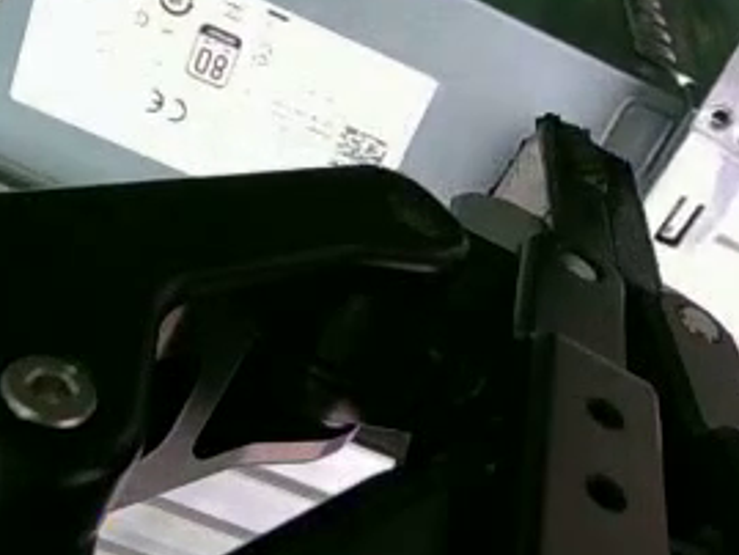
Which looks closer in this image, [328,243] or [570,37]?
[328,243]

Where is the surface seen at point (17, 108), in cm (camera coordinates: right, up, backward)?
(-7.2, 3.5, -23.2)

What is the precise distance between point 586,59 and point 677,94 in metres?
0.020

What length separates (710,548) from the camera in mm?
95

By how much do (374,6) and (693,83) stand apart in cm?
6.8

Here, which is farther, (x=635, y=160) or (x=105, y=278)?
(x=635, y=160)

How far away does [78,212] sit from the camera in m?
0.097

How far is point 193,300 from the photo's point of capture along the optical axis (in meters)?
0.096

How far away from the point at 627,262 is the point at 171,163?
0.408 feet

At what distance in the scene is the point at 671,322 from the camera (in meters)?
0.123

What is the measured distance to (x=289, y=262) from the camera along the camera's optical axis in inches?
4.08

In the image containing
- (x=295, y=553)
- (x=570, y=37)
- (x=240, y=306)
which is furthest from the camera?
(x=570, y=37)

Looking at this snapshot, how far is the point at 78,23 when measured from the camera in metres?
0.220

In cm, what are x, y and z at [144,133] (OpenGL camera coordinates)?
(-4.6, 3.0, -23.1)

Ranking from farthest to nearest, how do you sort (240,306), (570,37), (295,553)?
(570,37)
(240,306)
(295,553)

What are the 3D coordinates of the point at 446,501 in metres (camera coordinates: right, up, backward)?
(0.006, -0.018, -0.089)

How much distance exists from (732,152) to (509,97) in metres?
0.045

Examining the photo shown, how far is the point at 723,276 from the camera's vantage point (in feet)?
1.346

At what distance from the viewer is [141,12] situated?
217 millimetres

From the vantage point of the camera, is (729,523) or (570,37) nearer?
(729,523)

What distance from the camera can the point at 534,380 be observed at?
96mm
